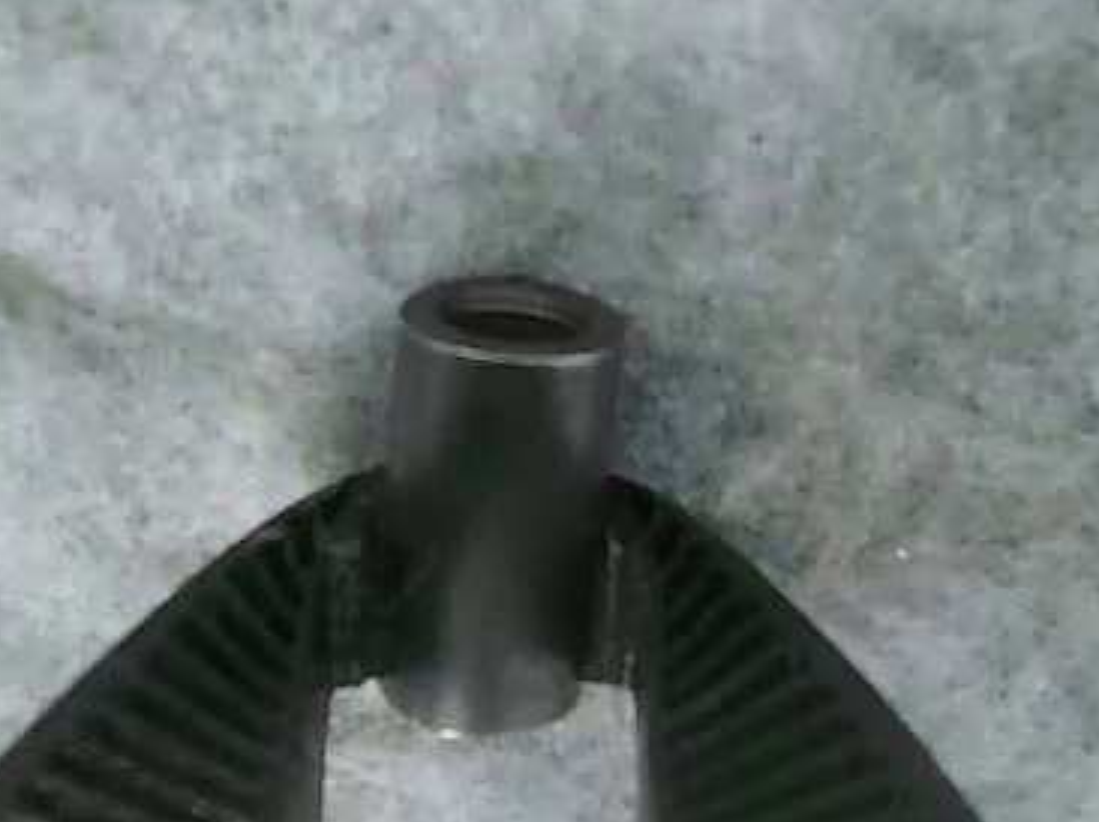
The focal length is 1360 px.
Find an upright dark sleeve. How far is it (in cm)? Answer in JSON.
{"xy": [499, 451], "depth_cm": 10.7}
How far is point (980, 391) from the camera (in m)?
0.124
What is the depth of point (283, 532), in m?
0.114
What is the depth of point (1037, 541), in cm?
12.9
